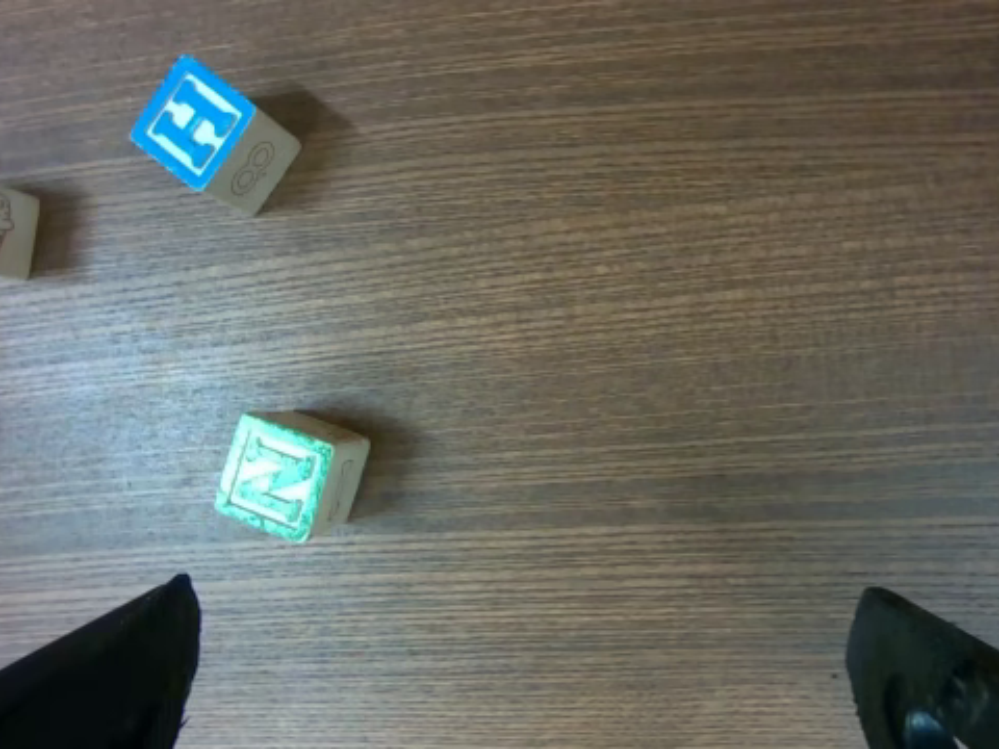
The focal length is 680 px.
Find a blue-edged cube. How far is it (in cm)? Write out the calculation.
Location: (223, 146)
Endpoints: (183, 179), (245, 100)
Size in pixels = sqrt((245 - 183)^2 + (179 - 100)^2) = 100 px
Physical size ≈ 2.9 cm
Depth = focal length * physical size / size in pixels = 680 * 2.9 / 100 = 19.7 cm
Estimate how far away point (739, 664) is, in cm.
20.1
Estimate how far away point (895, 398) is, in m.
0.197
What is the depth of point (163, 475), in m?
0.224
